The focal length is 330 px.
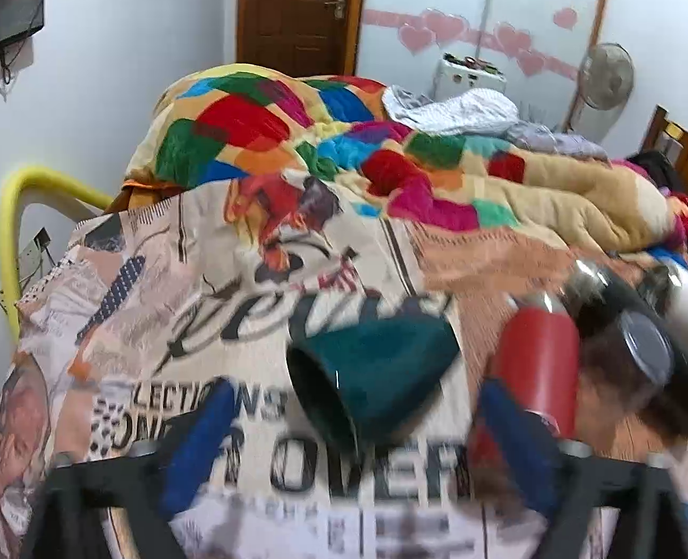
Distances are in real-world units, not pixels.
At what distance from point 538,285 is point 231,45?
8.838ft

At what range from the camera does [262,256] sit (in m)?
0.37

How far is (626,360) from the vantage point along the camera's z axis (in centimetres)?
13.5

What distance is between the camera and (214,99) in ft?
1.70

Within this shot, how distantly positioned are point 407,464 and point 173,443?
14.6 centimetres

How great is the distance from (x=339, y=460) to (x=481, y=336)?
0.14 metres

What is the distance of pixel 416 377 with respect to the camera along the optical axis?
15.1 cm

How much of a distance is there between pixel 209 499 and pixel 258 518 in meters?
0.03

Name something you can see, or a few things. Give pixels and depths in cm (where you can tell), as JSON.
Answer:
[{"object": "dark teal cup", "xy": [374, 375], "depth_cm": 14.3}, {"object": "newspaper-print cloth", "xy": [157, 332]}]

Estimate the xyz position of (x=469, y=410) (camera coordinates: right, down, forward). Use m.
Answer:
(0.083, 0.086, 0.192)

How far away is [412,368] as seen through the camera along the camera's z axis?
15.1 cm

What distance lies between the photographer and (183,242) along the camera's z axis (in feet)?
1.43

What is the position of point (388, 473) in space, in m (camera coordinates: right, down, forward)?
(0.025, 0.114, 0.166)

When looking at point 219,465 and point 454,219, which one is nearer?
point 219,465

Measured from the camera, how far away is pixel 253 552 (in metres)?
0.13

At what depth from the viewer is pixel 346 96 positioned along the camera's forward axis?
0.76m

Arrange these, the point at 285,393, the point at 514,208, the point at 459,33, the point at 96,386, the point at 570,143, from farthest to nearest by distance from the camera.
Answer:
the point at 459,33, the point at 570,143, the point at 514,208, the point at 96,386, the point at 285,393

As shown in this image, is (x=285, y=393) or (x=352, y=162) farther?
(x=352, y=162)
